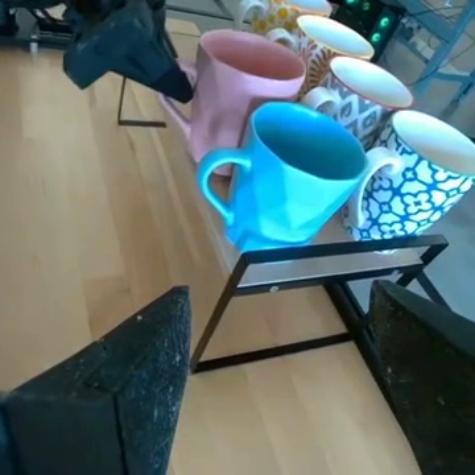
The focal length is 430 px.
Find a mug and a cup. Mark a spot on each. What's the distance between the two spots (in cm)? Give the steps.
Mug: pixel (400, 199), depth ≈ 33.9 cm
Cup: pixel (359, 93), depth ≈ 35.6 cm
Gap across the image ≈ 9.4 cm
Depth gap = 35.6 − 33.9 = 1.7 cm
Total distance = √(gap across the image² + depth gap²) = √(9.4² + 1.7²) = 9.6 cm
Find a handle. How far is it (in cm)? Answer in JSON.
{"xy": [219, 157], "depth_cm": 27.9}
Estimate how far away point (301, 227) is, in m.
0.299
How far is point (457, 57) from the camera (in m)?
3.271
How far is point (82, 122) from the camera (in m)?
0.623
